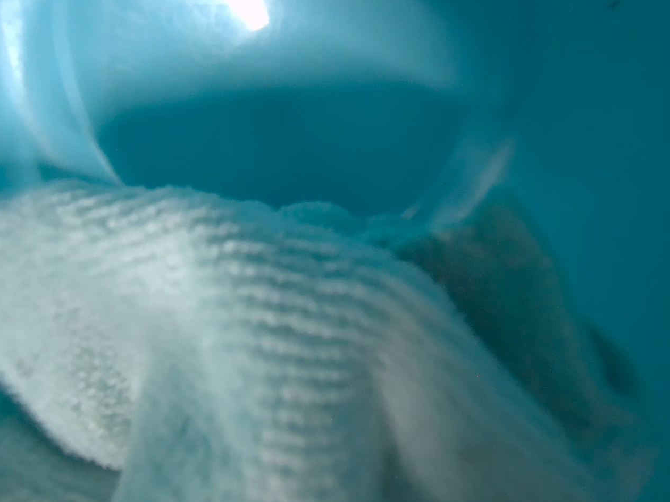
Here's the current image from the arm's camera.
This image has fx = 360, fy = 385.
estimated depth of the spot at [2, 229]: 54mm
closer one (the spot at [43, 462], the spot at [51, 87]): the spot at [43, 462]
the spot at [96, 104] vs the spot at [90, 429] farther: the spot at [96, 104]
the spot at [591, 462] or the spot at [19, 452] farther away: the spot at [591, 462]
the spot at [96, 104] distance from the spot at [2, 229]: 68mm
